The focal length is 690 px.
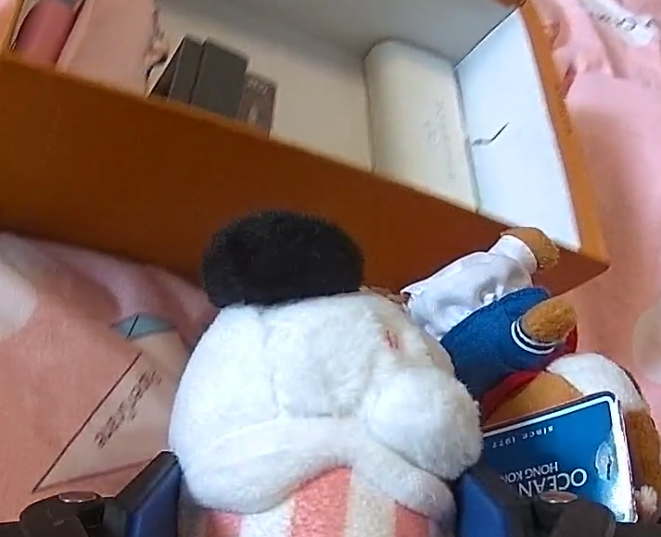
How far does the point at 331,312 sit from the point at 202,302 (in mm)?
194

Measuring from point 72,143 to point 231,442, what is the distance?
0.155 metres

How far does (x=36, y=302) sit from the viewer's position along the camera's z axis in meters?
0.239

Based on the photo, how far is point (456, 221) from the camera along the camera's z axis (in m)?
0.284

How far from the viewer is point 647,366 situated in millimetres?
406

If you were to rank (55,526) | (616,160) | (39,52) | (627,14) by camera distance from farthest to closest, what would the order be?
(627,14) → (616,160) → (39,52) → (55,526)

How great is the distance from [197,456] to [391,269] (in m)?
0.199

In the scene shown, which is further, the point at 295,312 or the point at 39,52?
the point at 39,52

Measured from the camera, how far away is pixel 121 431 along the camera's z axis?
0.772 feet

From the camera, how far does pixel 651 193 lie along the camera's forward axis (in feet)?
1.486

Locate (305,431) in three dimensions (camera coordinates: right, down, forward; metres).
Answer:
(-0.004, 0.028, 0.116)

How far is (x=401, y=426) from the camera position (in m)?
0.116

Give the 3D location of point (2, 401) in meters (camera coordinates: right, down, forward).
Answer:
(-0.110, 0.044, 0.211)

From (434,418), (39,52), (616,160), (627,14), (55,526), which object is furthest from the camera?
(627,14)

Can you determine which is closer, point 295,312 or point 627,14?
point 295,312

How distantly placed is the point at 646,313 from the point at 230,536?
37.9 centimetres

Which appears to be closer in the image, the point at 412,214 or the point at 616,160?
the point at 412,214

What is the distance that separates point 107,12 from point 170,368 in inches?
6.09

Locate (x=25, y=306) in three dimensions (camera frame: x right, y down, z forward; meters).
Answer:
(-0.111, 0.013, 0.235)

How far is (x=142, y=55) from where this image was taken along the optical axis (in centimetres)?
26.3

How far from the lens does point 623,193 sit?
454 mm

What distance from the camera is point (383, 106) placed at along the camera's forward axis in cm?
42.5

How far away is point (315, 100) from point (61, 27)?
194 millimetres
